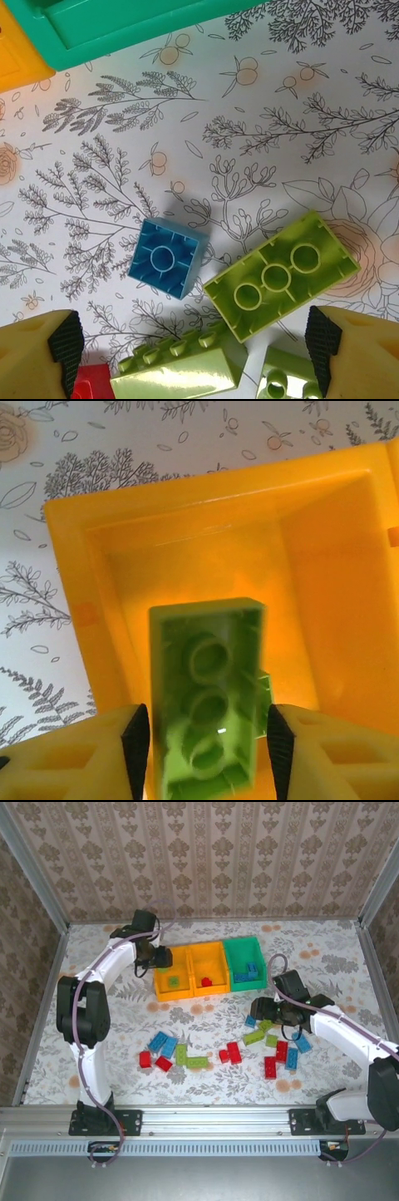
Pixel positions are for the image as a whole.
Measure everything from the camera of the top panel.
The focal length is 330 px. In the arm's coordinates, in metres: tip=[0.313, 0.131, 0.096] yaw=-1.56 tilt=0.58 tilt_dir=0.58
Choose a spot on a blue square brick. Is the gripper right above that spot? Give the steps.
Blue square brick: pixel (164, 256)
Spot straight below the gripper: (239, 278)
Gap right in the image ≈ -0.039 m
Gap up in the image ≈ 0.009 m
Image right, in the arm's axes = (cos(yaw), sin(yaw)) = (cos(-1.56), sin(-1.56)) = (0.011, -1.000)
Image up, in the arm's axes = (-sin(yaw), cos(yaw)) = (1.000, 0.011)
Move = gap right × image right + gap up × image up = -0.039 × (0.011, -1.000) + 0.009 × (1.000, 0.011) = (0.009, 0.039) m
Target = tip + move = (0.313, 0.131) + (0.009, 0.039) = (0.322, 0.170) m
Distance to move = √(0.009² + 0.039²) = 0.040 m
Lined up (within 0.02 m)? 0.040 ≥ 0.02, so no
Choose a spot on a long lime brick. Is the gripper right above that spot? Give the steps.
Long lime brick: pixel (281, 273)
Spot straight below the gripper: (239, 278)
Gap right in the image ≈ 0.019 m
Gap up in the image ≈ 0.003 m
Image right, in the arm's axes = (cos(yaw), sin(yaw)) = (cos(-1.56), sin(-1.56)) = (0.011, -1.000)
Image up, in the arm's axes = (-sin(yaw), cos(yaw)) = (1.000, 0.011)
Move = gap right × image right + gap up × image up = 0.019 × (0.011, -1.000) + 0.003 × (1.000, 0.011) = (0.003, -0.019) m
Target = tip + move = (0.313, 0.131) + (0.003, -0.019) = (0.316, 0.112) m
Distance to move = √(0.003² + (-0.019)²) = 0.019 m
Lined up (within 0.02 m)? 0.019 < 0.02, so yes
